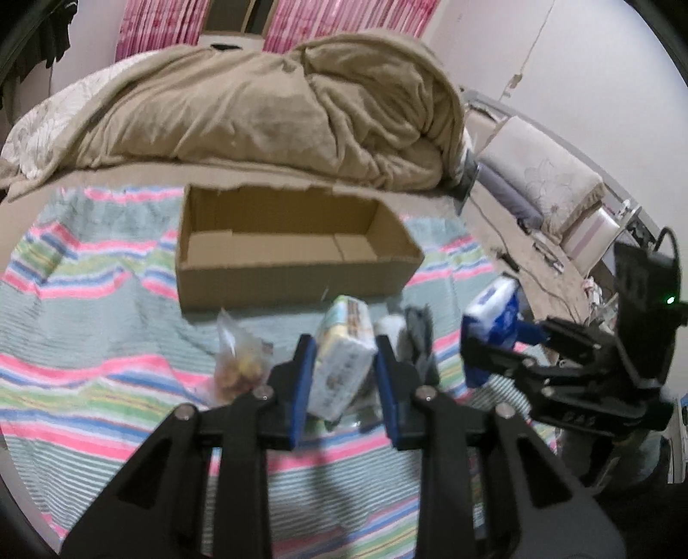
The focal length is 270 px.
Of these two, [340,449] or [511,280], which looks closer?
[511,280]

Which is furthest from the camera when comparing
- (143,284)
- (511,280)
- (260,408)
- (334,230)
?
(334,230)

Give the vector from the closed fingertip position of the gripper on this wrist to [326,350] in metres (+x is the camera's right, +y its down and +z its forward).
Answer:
(-0.007, -0.003, -0.017)

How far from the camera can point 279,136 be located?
452mm

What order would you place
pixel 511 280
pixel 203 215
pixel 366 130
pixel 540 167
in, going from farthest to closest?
pixel 540 167
pixel 366 130
pixel 203 215
pixel 511 280

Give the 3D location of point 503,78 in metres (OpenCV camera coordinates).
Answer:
(1.269, -1.573, 1.324)

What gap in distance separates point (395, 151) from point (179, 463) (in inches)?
26.25

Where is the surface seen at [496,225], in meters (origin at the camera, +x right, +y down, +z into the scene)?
(0.556, -0.191, 0.826)

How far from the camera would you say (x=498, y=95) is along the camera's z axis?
1424 millimetres

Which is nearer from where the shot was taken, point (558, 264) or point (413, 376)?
point (413, 376)

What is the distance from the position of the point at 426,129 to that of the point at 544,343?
2.048ft

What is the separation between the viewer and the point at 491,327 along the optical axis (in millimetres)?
148

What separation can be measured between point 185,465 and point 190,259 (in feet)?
0.817

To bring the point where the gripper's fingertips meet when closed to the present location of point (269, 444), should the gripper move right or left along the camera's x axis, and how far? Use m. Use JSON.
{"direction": "left", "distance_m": 0.022}

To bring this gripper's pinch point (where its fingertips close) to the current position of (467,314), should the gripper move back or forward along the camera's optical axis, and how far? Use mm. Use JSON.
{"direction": "forward", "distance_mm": 20}

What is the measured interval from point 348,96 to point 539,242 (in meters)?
0.937

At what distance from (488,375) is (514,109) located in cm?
210.0

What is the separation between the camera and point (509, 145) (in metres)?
1.139

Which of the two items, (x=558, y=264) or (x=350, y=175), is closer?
(x=350, y=175)

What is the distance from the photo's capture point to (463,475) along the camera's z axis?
0.046 metres

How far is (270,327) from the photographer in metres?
0.241

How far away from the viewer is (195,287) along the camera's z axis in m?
0.192

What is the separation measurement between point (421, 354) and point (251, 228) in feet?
0.790

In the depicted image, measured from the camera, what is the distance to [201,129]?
1.252ft

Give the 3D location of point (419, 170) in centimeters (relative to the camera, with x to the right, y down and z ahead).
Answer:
(20.2, -27.9, 62.9)

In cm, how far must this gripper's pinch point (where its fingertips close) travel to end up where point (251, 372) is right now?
8.9

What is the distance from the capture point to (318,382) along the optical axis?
116 mm
